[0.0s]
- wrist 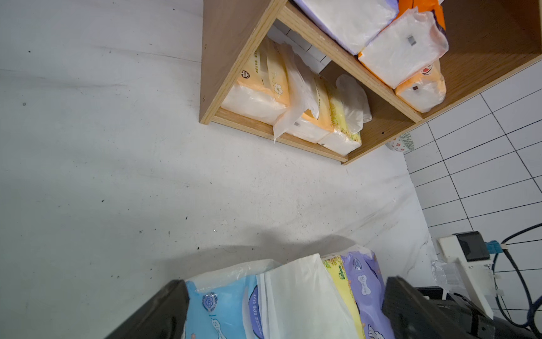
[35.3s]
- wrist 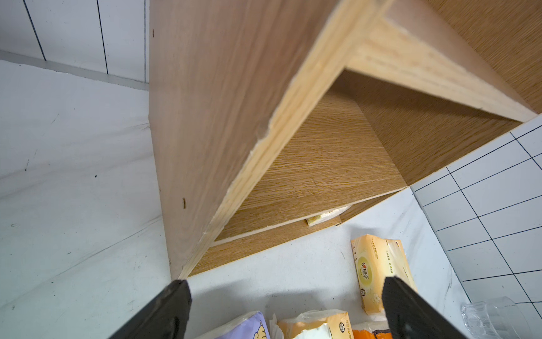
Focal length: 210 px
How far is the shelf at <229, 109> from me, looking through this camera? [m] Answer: 0.074
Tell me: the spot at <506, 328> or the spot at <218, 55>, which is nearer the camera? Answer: spot at <218, 55>
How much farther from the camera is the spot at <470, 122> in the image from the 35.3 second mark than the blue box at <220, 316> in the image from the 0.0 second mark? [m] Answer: 0.058
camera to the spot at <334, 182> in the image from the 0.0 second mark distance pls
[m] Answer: 0.423
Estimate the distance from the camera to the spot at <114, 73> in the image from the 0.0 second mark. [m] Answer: 0.240
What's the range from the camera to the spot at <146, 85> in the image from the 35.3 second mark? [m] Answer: 0.407
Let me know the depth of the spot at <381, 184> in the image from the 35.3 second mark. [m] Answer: 0.283
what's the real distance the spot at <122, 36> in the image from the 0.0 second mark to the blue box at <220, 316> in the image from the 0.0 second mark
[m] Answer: 0.314
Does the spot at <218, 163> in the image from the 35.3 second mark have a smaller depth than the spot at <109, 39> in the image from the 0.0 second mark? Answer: yes
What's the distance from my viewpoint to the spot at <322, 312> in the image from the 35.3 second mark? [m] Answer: 0.287
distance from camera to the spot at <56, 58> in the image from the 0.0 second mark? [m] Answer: 0.212
